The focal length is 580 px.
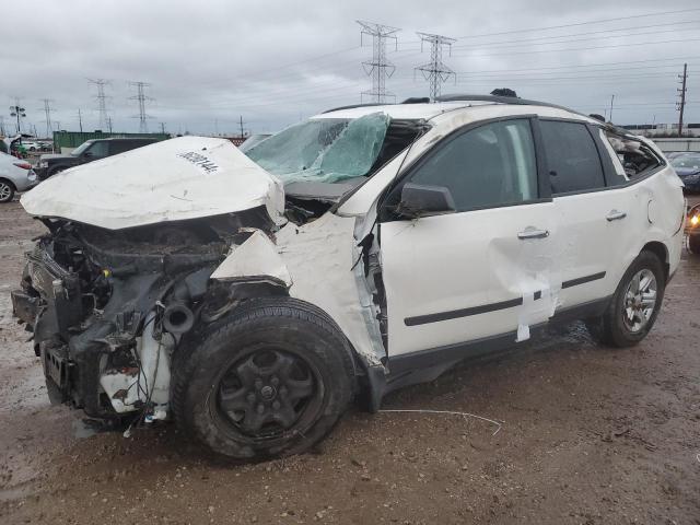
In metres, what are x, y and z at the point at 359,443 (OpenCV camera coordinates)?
(0.05, 0.98, 3.13)

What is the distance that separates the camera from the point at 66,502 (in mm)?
2631

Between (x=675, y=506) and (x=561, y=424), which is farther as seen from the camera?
(x=561, y=424)

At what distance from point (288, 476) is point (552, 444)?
1.45 meters

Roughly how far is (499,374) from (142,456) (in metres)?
2.38

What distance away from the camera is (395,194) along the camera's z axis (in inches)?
120

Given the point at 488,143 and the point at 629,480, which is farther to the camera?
the point at 488,143

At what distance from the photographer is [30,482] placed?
2.79m

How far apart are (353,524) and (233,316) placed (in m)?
1.05

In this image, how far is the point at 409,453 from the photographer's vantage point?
3.04 m

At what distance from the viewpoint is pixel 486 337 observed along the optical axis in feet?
11.0

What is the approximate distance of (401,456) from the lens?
3010mm

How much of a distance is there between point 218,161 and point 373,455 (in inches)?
69.7

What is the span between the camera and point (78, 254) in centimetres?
310

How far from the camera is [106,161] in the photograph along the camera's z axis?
327 centimetres

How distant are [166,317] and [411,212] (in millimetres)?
1274

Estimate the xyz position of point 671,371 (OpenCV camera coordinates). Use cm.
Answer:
(234, 79, 423)

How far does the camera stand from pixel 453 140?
325 cm

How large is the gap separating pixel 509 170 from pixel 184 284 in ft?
6.57

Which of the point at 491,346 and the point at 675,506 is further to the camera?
the point at 491,346

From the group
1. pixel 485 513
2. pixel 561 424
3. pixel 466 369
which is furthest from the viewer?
pixel 466 369

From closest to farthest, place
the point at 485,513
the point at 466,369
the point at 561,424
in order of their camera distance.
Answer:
the point at 485,513 → the point at 561,424 → the point at 466,369

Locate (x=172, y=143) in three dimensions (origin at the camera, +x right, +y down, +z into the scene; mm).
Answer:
(-1070, -715, 3490)
